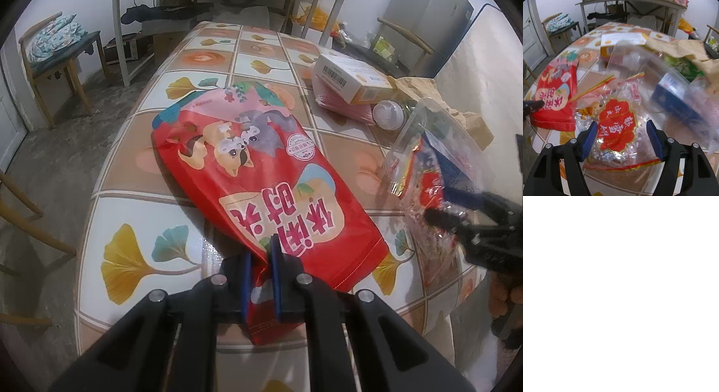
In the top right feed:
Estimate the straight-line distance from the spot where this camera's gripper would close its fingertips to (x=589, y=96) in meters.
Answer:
0.069

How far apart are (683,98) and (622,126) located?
10.8 centimetres

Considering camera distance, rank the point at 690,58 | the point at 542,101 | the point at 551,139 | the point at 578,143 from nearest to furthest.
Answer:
1. the point at 578,143
2. the point at 690,58
3. the point at 551,139
4. the point at 542,101

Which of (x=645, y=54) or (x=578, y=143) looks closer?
(x=578, y=143)

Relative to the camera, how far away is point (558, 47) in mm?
1091

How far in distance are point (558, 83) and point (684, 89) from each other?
273 mm

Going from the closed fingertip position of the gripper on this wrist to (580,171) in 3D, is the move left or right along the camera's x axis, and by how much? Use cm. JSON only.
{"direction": "left", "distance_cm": 2.9}

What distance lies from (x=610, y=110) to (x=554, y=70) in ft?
0.689

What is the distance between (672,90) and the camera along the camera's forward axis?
13.5 centimetres

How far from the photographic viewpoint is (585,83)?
0.206 metres

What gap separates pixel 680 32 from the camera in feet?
3.432

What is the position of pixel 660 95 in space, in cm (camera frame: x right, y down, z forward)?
(7.0, -0.5, 15.7)

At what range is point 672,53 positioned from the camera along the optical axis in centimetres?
14.1

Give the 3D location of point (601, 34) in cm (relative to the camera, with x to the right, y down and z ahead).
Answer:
(-9.0, -29.9, 35.7)

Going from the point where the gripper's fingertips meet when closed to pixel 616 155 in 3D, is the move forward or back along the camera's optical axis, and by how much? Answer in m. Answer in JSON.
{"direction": "back", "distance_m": 0.026}

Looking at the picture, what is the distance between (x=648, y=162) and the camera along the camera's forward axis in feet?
0.239

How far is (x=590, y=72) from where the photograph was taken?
223 millimetres

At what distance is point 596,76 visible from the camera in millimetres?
214

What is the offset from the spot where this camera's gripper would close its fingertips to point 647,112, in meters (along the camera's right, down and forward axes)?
(0.048, -0.011, 0.038)

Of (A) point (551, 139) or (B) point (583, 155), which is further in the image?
(A) point (551, 139)

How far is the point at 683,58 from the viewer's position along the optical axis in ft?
0.428

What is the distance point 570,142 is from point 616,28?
0.536 m

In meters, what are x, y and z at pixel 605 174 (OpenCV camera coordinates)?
(-0.025, 0.124, 0.112)

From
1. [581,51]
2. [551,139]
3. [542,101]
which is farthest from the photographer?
[581,51]

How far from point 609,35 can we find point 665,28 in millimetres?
1573

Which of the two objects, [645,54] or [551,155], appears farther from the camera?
[645,54]

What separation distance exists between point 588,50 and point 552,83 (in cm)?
16.6
